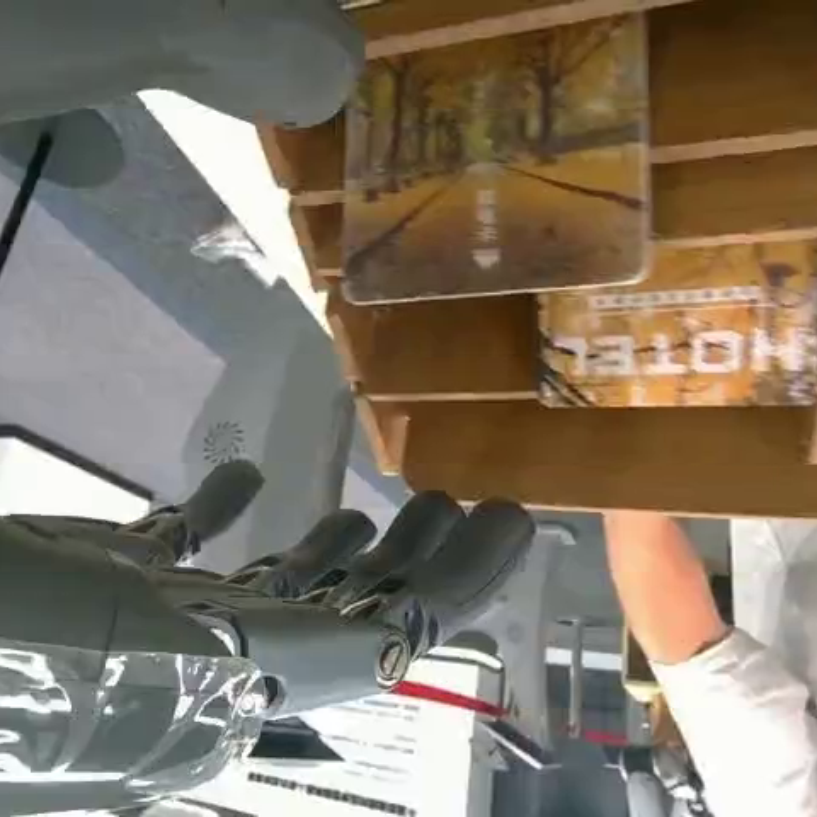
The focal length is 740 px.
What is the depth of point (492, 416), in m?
0.205
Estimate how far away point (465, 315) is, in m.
0.184
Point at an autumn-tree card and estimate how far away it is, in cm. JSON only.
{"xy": [497, 205], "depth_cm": 13.6}
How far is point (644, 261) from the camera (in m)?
0.124
